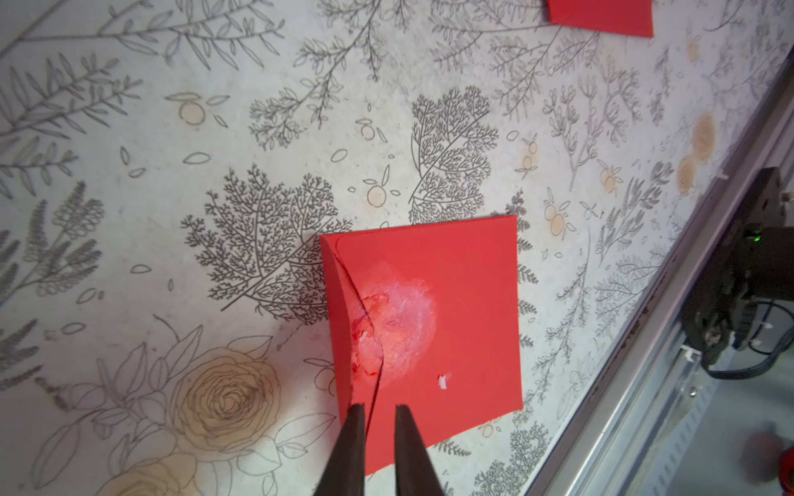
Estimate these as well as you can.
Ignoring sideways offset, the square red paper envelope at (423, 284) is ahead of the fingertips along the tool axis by 2.0 in.
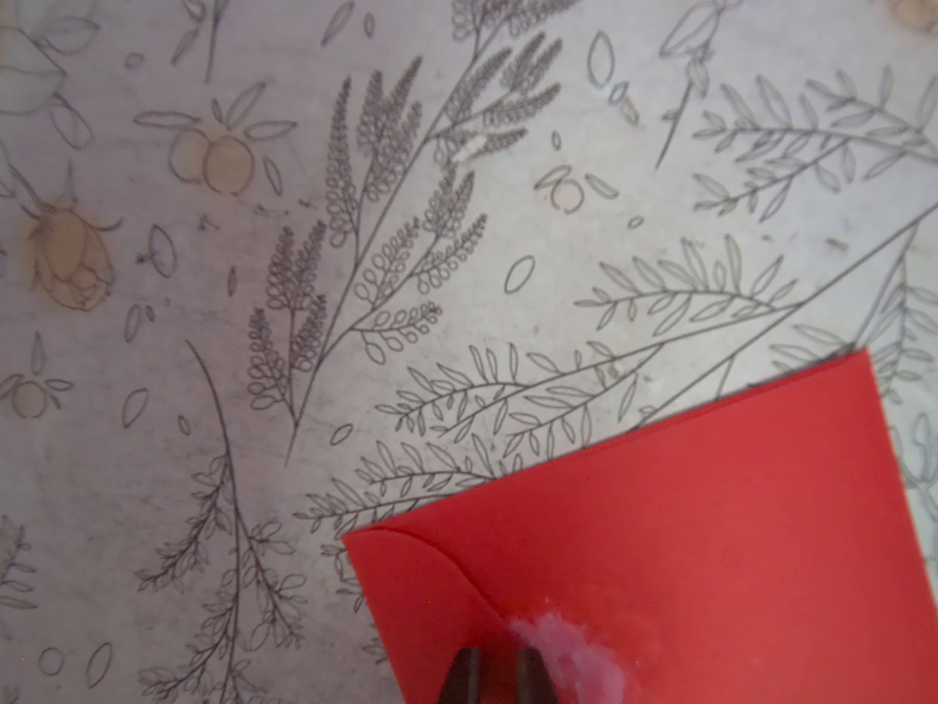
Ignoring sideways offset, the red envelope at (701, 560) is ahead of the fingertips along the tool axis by 0.2 in.
